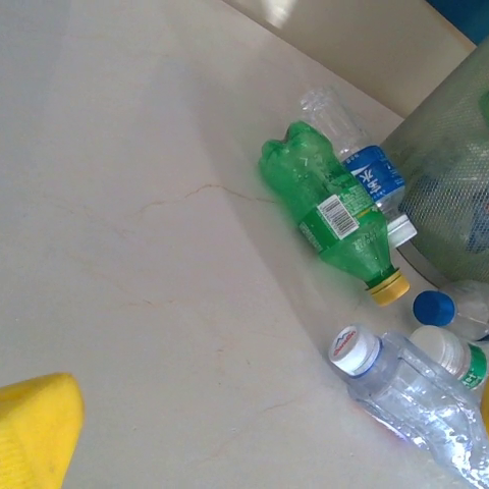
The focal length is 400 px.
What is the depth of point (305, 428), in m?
0.25
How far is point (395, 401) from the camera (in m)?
0.25
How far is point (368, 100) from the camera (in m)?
0.57
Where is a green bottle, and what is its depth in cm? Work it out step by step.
Pixel: (334, 215)
Endpoints: (282, 140), (396, 298)
Apparent span = sqrt((396 - 282)^2 + (298 - 140)^2) = 195 px
Physical span: about 15.2 cm
Distance from the camera = focal length * physical span / apparent span = 400 * 15.2 / 195 = 31.2 cm
